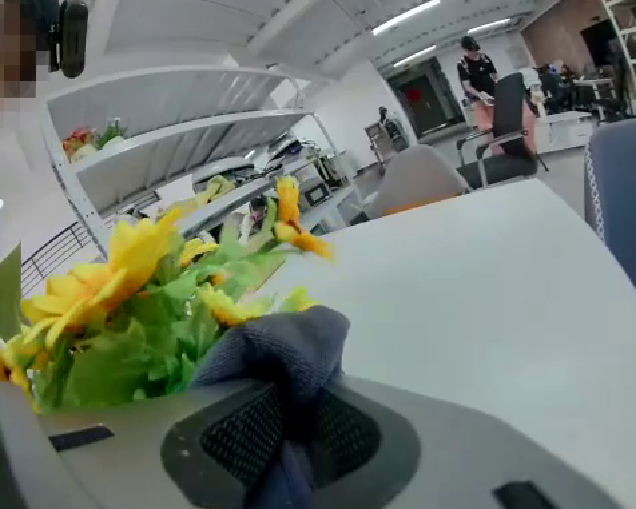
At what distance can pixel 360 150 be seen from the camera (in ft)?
16.620

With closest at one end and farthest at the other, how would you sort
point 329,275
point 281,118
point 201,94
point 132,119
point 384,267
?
point 384,267 → point 329,275 → point 132,119 → point 201,94 → point 281,118

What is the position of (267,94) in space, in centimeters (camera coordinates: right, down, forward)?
(-47.1, -166.4, 176.0)

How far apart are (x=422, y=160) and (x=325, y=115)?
5064mm

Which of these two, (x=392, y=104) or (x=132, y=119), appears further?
(x=392, y=104)

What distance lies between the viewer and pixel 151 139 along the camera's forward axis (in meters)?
0.640

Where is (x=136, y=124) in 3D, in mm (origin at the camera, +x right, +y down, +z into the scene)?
(-1167, -905, 919)

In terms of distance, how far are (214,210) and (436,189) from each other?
965 mm

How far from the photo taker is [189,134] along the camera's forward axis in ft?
2.857

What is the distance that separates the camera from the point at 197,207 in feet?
2.915

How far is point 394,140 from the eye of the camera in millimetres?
4081

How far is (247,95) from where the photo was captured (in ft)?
5.148

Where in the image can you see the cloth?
[281, 346]

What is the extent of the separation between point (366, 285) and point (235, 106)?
2203 mm

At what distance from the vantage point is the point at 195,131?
2.859ft

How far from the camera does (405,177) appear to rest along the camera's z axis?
2.947 ft

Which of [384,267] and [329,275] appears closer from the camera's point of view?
[384,267]

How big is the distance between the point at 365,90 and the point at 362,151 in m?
1.546
